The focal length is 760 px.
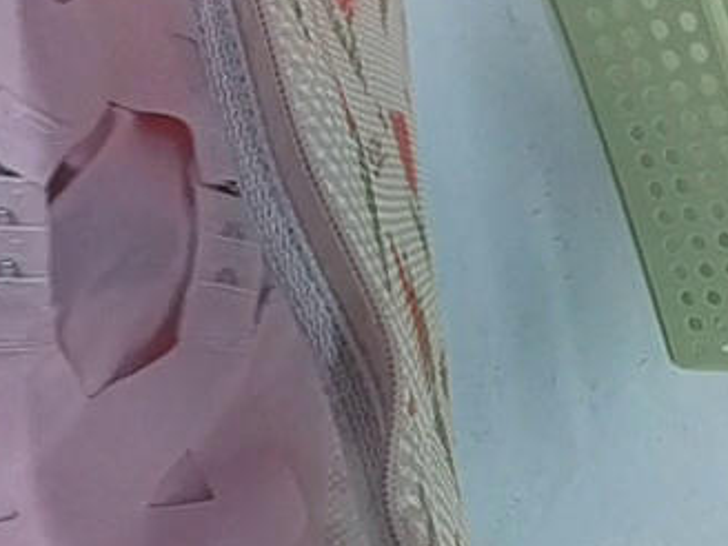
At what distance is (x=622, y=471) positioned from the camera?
353mm

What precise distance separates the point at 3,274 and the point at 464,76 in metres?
0.220

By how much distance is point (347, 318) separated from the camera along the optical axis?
97 mm

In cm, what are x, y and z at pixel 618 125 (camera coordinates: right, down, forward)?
(12.2, -7.3, 35.1)

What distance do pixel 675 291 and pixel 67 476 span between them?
1.002ft

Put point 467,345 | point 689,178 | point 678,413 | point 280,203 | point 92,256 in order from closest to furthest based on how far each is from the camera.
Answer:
point 280,203, point 92,256, point 467,345, point 689,178, point 678,413

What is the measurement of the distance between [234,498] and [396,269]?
11.2 centimetres

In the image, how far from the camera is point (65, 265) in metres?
0.150

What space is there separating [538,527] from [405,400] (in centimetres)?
24.9

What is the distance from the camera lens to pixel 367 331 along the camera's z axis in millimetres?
96

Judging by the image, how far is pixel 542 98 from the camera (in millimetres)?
339

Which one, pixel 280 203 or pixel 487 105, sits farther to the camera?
pixel 487 105

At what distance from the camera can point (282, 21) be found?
94 millimetres

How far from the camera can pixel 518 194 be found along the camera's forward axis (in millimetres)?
324

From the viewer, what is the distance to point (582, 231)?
0.349m

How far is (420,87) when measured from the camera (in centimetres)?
29.6

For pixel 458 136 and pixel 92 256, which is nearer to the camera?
pixel 92 256

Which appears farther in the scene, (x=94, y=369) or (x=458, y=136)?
(x=458, y=136)

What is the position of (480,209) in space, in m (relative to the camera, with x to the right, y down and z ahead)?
(0.048, -0.026, 0.310)

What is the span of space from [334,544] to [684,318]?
0.242m

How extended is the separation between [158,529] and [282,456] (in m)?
0.038

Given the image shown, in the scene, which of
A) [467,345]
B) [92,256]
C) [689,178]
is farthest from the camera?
[689,178]

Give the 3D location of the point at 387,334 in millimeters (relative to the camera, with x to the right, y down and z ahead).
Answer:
(3, 8, 96)
